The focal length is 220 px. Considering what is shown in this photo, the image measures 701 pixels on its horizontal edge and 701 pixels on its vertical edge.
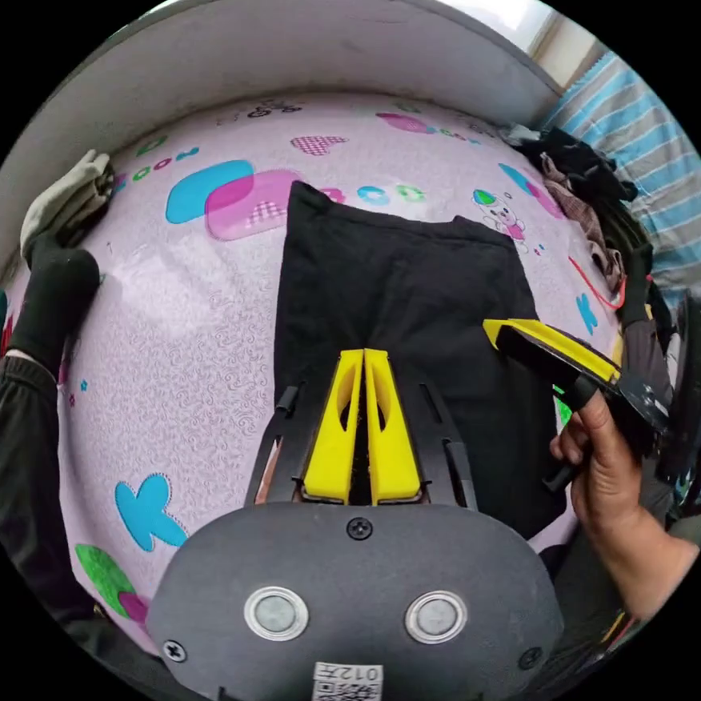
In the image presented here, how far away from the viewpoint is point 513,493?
16.6 cm

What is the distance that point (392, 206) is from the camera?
0.259 m

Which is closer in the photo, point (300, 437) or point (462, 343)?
point (300, 437)

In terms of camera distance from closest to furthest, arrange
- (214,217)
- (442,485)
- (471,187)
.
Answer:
1. (442,485)
2. (214,217)
3. (471,187)

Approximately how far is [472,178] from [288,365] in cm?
48.1

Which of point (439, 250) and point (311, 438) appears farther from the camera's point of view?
point (439, 250)

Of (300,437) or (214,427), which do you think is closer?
(300,437)

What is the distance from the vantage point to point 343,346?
18.3cm

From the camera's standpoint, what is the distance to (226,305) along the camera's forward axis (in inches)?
7.61

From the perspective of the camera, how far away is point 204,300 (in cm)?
19.1

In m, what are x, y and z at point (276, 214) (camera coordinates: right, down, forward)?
(-0.086, -0.158, 0.228)

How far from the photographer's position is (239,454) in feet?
0.527

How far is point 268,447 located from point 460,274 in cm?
24.1

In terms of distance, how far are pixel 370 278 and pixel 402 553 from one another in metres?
0.202

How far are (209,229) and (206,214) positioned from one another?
0.032 m

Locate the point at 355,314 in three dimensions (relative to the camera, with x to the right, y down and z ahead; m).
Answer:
(0.004, -0.032, 0.192)

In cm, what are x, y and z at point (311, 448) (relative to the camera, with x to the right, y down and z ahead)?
(-1.4, 3.4, 7.3)

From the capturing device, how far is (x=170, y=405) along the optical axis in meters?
0.161

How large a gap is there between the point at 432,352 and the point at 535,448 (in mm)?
168

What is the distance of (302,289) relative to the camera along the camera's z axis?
0.191 metres

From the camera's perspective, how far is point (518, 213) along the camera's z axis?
0.323 m

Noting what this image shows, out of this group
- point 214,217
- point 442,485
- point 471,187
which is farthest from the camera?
point 471,187

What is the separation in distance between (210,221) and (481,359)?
0.339 m
